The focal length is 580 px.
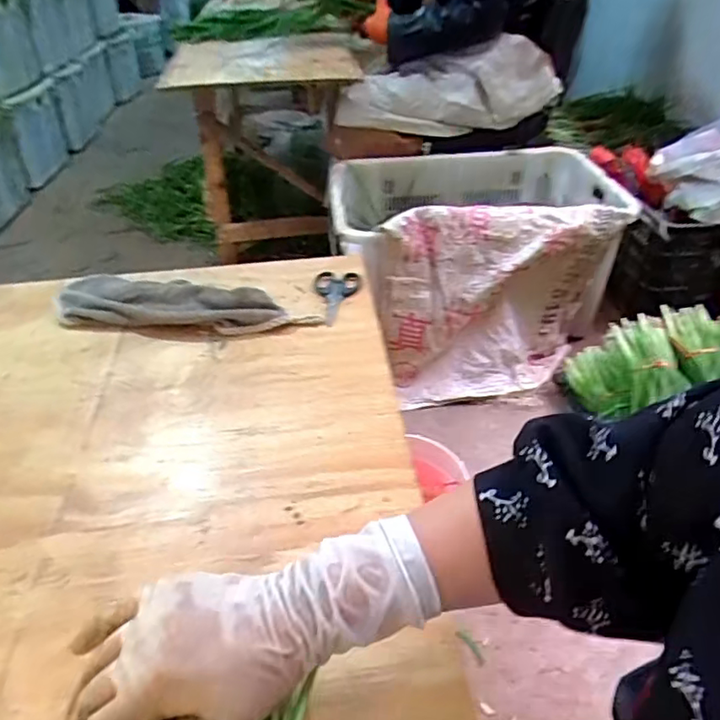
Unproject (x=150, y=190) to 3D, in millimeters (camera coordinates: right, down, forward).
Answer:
(-883, -712, 2454)

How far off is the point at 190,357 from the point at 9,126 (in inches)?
86.43

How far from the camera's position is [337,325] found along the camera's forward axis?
71.2 cm

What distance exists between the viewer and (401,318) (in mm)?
1318

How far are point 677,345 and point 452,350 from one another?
1.677 ft

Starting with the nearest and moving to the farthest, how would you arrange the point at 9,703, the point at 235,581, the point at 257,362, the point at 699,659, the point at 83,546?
the point at 699,659, the point at 235,581, the point at 9,703, the point at 83,546, the point at 257,362

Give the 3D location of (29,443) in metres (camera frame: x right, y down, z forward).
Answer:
(-0.322, 0.082, 0.567)

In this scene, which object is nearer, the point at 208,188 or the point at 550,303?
the point at 550,303

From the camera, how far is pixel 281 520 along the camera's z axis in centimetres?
48.6

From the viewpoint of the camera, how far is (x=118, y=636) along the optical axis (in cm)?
29.9

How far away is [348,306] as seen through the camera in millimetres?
750

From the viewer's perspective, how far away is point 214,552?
462mm

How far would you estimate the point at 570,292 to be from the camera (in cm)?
147.5

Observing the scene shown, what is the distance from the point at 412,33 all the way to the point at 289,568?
2048 millimetres

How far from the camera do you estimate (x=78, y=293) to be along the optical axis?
75.8 centimetres

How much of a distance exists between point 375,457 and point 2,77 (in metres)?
2.615

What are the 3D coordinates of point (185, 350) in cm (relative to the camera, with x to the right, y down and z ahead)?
(-20.6, -1.1, 68.2)

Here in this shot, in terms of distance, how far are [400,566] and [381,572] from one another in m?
0.011

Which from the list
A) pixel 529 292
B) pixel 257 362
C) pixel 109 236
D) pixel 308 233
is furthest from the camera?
pixel 109 236

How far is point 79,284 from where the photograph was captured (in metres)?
0.777

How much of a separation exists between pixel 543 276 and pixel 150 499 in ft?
3.664

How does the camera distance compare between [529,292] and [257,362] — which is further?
[529,292]

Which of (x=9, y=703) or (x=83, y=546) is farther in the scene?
(x=83, y=546)
